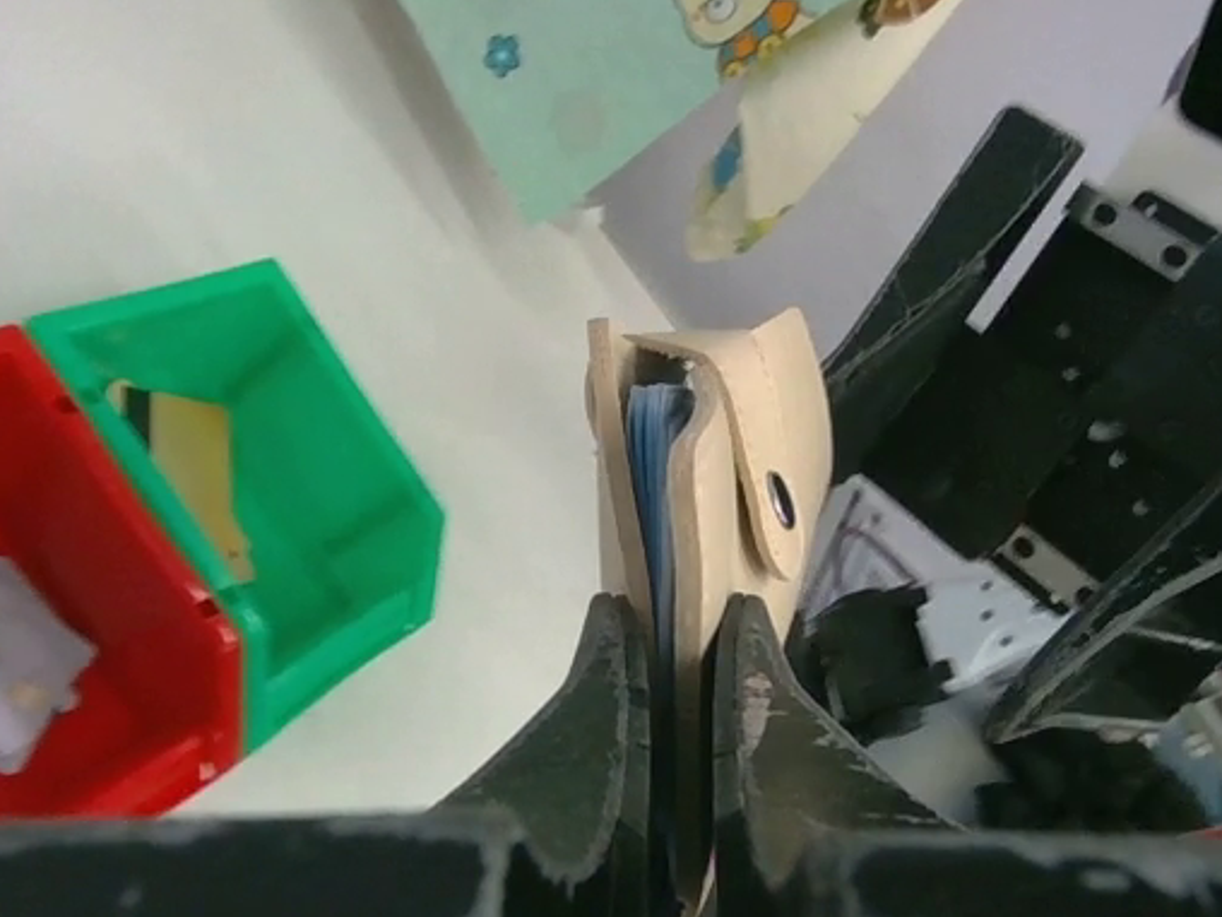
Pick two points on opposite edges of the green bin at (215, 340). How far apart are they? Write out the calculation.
True span ≈ 18.0 cm
Opposite edges: (165, 287), (362, 664)
Span in pixels = √((362 - 165)² + (664 - 287)²) = 425 px
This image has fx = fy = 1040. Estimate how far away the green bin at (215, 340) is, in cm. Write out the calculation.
Distance = focal length · true span / span in pixels = 1040 · 18.0 / 425 = 44.0 cm
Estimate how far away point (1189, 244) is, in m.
0.245
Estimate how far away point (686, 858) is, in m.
0.112
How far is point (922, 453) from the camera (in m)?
0.272
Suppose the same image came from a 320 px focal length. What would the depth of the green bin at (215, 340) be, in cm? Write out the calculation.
Distance = focal length · true span / span in pixels = 320 · 18.0 / 425 = 13.6 cm
